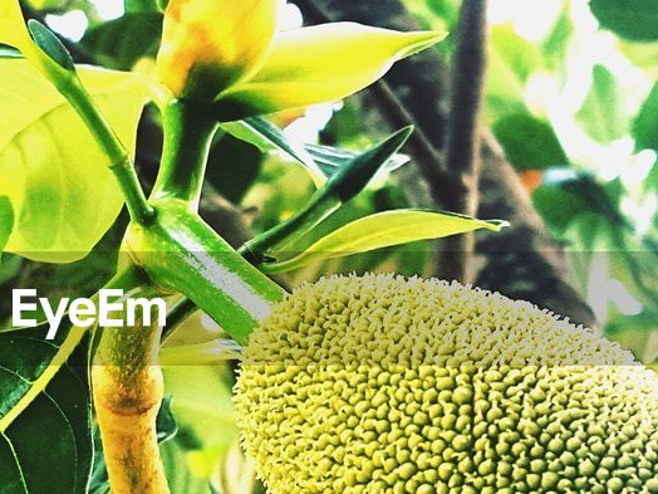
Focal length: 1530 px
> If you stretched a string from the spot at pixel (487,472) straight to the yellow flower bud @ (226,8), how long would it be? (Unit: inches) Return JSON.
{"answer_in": 3.8}
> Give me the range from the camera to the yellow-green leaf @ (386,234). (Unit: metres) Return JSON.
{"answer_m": 0.322}
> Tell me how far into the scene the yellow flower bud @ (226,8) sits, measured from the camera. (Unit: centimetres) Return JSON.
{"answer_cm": 28.2}
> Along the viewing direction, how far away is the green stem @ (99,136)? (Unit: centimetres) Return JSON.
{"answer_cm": 29.3}
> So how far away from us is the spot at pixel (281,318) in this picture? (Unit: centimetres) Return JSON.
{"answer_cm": 28.4}
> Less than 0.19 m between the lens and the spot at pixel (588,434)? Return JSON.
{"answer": false}
